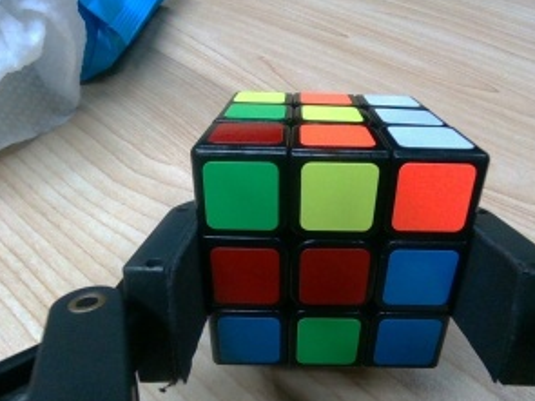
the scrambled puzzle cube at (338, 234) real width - 5.6cm
